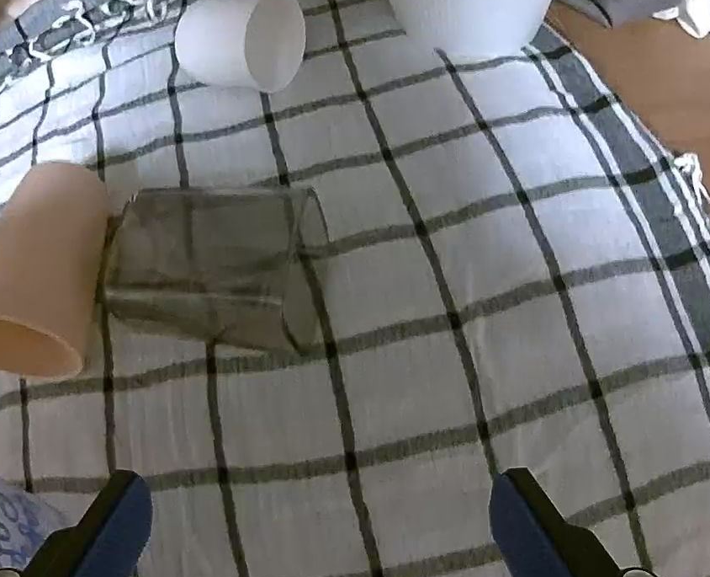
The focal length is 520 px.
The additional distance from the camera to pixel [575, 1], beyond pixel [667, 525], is 156 mm.
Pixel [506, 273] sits 246 mm from the camera.
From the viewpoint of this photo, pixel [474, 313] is 238 mm away.
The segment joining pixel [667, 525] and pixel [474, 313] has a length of 136 mm.
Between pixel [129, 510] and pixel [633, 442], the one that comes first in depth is pixel [129, 510].
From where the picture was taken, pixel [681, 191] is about 248 mm away.
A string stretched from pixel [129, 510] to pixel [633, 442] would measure 207 mm.
